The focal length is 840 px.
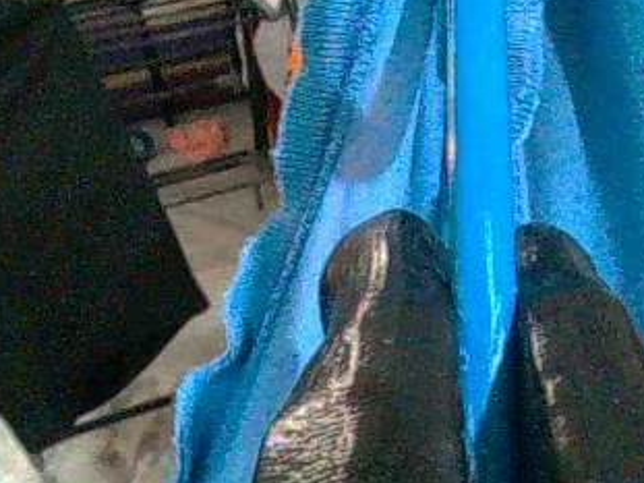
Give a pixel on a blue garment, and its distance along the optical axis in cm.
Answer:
[609,69], 12.4 cm

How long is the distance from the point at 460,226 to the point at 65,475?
121.4cm

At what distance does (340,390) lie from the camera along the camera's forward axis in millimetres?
65

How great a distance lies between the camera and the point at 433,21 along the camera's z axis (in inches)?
4.45

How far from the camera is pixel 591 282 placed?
8.1 centimetres

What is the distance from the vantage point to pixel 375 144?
0.366 feet

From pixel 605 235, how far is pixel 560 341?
58 mm

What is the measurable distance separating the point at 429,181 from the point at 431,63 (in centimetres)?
1.7

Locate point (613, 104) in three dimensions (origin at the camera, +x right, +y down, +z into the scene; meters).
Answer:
(0.044, -0.021, 0.123)

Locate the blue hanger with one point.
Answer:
(481, 27)

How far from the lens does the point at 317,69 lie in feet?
0.373

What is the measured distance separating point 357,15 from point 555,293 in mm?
52

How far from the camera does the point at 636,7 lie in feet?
0.403

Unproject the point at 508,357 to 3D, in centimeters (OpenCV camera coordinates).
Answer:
(1.7, 1.1, 7.7)

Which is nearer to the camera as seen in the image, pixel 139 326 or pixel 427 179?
pixel 427 179

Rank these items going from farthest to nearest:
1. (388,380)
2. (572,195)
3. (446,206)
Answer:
(572,195)
(446,206)
(388,380)

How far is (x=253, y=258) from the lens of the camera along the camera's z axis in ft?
0.372

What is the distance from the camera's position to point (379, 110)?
0.369 feet

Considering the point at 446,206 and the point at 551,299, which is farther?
the point at 446,206
